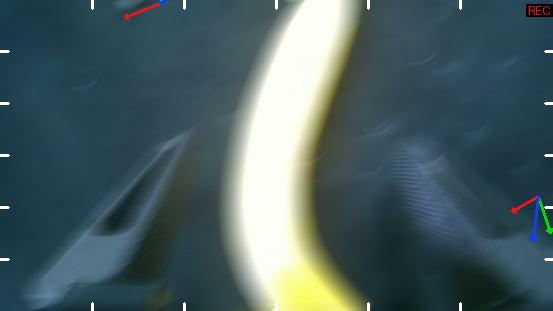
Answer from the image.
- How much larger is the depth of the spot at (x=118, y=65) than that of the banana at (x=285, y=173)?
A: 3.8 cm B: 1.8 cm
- A
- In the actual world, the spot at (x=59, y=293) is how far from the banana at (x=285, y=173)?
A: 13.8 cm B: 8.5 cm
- B
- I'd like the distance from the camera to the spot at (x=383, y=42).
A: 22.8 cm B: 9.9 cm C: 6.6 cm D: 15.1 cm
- D
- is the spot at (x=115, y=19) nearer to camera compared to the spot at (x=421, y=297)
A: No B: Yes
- A
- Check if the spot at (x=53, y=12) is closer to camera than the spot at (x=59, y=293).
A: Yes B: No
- B
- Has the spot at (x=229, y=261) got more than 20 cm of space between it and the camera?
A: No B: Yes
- A
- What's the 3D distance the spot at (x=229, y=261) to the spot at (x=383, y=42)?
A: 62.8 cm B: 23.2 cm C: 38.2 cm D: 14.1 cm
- D
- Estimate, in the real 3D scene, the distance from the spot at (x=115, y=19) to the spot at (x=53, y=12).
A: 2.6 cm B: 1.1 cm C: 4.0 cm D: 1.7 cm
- C
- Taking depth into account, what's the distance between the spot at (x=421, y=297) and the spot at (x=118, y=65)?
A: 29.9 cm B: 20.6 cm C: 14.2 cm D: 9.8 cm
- B
